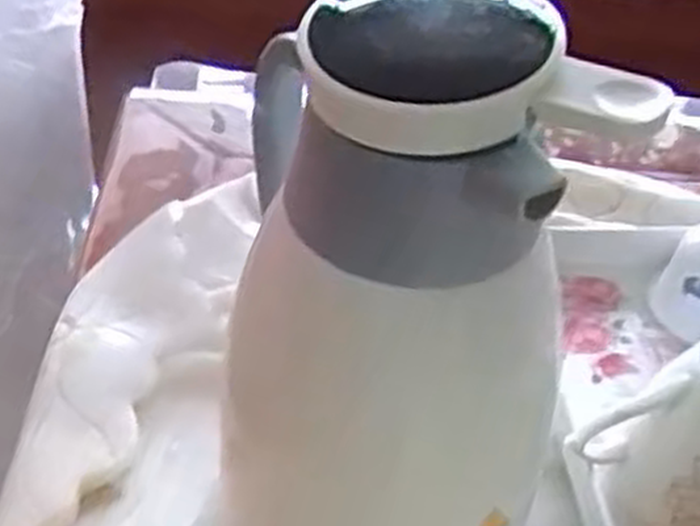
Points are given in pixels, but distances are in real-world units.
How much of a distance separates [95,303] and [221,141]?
0.224 meters

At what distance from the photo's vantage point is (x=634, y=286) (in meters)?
0.670

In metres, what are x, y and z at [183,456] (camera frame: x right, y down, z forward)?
(-0.087, 0.101, 0.537)

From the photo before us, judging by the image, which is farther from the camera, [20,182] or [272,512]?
[20,182]

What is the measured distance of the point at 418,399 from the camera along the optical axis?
18.03 inches

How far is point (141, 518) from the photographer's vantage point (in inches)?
20.36

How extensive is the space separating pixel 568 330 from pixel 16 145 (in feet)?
4.176

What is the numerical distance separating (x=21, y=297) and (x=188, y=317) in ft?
3.021

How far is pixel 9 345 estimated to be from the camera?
1416 mm

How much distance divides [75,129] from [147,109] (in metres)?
0.923

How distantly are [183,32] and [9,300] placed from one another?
45.4 centimetres

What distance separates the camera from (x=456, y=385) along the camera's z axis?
0.446 meters

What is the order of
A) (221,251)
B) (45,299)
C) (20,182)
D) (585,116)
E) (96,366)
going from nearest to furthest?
(585,116) → (96,366) → (221,251) → (45,299) → (20,182)

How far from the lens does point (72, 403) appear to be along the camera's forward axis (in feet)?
1.832

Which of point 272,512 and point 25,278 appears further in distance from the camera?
point 25,278

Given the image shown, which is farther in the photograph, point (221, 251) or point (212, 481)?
point (221, 251)

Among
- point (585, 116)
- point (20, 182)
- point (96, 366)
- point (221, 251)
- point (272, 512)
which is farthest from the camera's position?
point (20, 182)

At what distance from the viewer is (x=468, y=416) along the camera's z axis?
0.455m

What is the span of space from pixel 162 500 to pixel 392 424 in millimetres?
135

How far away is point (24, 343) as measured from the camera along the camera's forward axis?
1410 millimetres

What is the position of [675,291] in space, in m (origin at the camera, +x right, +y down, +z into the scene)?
(0.189, 0.017, 0.626)

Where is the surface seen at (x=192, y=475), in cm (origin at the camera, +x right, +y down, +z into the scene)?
(-8.1, 10.9, 53.1)

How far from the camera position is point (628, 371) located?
607mm
